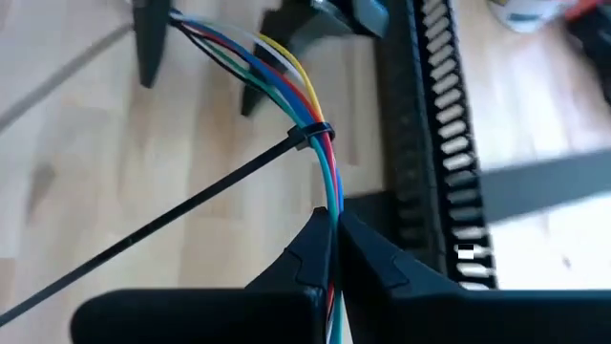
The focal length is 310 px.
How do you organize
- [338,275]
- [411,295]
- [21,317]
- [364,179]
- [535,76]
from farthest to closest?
[535,76]
[364,179]
[21,317]
[338,275]
[411,295]

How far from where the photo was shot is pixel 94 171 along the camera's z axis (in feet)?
0.63

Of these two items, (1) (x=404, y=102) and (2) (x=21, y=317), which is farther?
(1) (x=404, y=102)

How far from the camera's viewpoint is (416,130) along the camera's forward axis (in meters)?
0.24

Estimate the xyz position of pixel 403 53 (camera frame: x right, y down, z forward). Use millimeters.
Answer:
(84, -102, 262)

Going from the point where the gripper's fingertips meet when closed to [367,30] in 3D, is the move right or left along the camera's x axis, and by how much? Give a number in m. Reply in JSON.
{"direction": "right", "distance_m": 0.028}

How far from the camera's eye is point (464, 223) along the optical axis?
0.769ft

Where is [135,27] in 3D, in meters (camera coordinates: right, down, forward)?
(-0.076, -0.065, 0.137)

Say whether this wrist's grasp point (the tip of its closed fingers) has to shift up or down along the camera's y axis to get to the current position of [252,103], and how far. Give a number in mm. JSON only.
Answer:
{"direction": "up", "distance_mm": 60}

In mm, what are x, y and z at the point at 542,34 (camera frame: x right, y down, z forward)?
(301, -175, 387)

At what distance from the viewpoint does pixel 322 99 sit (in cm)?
25.9

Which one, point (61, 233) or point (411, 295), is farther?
point (61, 233)

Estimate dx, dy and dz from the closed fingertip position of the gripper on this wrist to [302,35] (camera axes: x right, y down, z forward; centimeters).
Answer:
(-1.2, -9.7, 6.7)

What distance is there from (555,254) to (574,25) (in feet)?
0.99

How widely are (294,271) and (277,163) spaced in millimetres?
173

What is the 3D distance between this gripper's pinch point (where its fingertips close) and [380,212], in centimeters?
15.4

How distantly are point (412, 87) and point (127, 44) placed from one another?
0.707 ft

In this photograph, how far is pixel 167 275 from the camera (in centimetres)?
19.3

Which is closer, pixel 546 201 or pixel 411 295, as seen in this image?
pixel 411 295

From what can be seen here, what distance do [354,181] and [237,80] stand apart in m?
0.12

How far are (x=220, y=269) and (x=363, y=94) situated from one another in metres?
0.18

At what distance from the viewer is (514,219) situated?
302mm

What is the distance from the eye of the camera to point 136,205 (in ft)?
0.64

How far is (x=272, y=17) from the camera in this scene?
188 millimetres

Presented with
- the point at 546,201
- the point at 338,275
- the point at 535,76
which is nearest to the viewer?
the point at 338,275

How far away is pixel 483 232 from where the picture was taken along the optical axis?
0.23m

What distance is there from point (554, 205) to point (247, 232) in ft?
1.05
